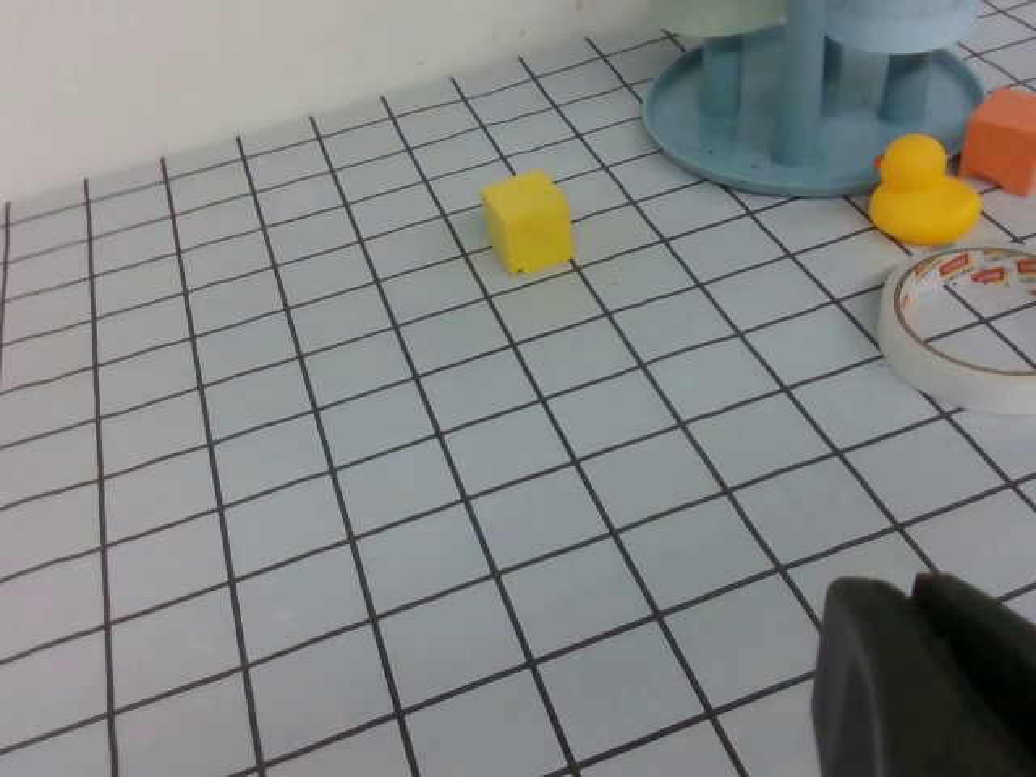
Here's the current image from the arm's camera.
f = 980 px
Q1. If the photo were flipped upside down, which of the toy duck or the tape roll would end up nearer the top edge?
A1. the tape roll

Q2. Say the toy duck is blown rightward. Does it drift toward the middle or the edge of the image?
A2. the edge

Q3. With x set to the toy duck's center column, would img[:, x:] contain the yellow block seen at (526, 209)'s center?
A3. no

Q4. Someone behind the camera is looking at the yellow block seen at (526, 209). Which way should they turn their head to see the tape roll, right or left?
A4. right

Q5. After spinning the image a half circle, would the tape roll lie right or left of centre?
A5. left

Q6. In a coordinate system for this image where y increases upward, would the yellow block seen at (526, 209) get a higher y value than the tape roll?
A6. yes

